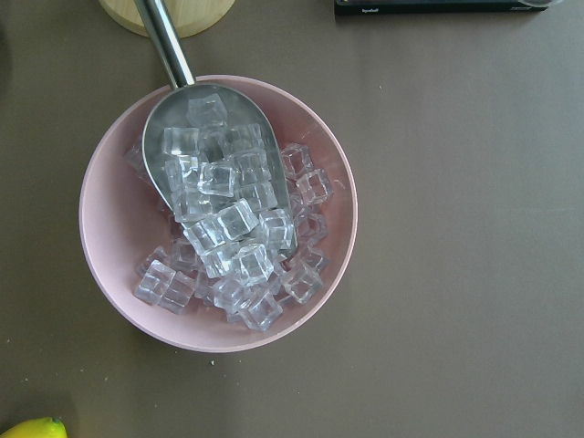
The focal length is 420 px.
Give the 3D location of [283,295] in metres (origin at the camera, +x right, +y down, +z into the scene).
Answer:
(-0.007, 0.059, 0.322)

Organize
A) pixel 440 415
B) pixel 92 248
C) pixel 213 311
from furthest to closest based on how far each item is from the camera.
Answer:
pixel 440 415, pixel 213 311, pixel 92 248

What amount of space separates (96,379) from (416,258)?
31.7 cm

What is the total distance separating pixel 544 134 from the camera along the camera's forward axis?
1.342 ft

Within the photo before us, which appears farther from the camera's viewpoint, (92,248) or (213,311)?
(213,311)

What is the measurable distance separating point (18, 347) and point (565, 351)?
0.509 m

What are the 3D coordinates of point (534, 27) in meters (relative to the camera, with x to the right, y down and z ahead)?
(0.239, -0.188, 0.417)

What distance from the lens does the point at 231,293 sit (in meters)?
0.313

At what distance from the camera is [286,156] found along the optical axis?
350 millimetres

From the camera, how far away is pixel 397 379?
1.281 ft

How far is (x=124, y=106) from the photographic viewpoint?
40.7 cm

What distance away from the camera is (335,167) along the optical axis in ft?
1.062

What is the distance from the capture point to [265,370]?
0.390 meters

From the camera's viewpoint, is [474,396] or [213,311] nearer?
[213,311]

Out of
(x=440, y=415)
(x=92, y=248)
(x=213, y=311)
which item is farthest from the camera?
(x=440, y=415)

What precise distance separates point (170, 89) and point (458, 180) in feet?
0.894

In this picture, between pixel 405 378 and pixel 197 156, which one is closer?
pixel 197 156

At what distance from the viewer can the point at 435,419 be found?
1.274ft

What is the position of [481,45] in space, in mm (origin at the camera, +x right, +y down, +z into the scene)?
(185, -170, 415)

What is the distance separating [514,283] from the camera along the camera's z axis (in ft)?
1.307

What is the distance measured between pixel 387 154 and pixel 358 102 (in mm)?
58

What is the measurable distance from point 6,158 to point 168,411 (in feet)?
0.930

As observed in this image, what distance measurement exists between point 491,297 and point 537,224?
8.3 centimetres
